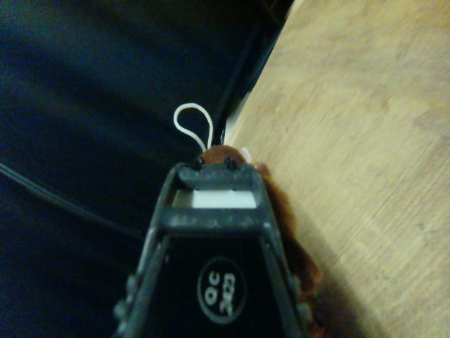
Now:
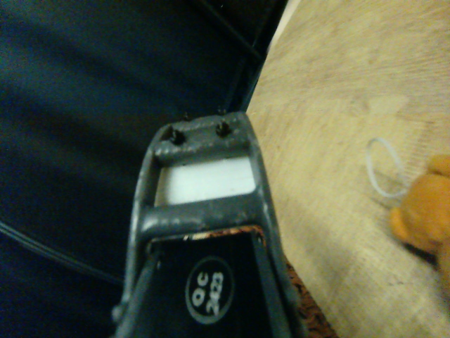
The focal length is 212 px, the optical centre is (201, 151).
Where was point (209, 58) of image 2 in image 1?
[222, 17]
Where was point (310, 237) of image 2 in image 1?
[308, 222]
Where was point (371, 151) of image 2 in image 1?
[382, 153]
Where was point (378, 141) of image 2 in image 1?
[390, 145]
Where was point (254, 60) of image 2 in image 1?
[270, 24]
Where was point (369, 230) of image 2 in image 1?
[365, 227]
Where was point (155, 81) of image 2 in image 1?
[163, 40]
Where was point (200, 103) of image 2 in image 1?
[208, 68]
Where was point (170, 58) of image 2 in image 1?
[180, 15]
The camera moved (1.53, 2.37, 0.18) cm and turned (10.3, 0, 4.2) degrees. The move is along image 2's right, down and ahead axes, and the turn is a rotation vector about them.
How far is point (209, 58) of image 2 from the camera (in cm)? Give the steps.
In image 1: (222, 17)
Lens distortion: small
Without the rotation = (222, 17) rotated by (-10.3, 0, -4.2) degrees = (212, 64)
Shift in y = 64 - 58 = 6 px, too small to triangulate
Depth ≈ 74.2 cm
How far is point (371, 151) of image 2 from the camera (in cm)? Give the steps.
In image 1: (382, 153)
Lens distortion: too large to triangulate
Depth ≈ 18.9 cm
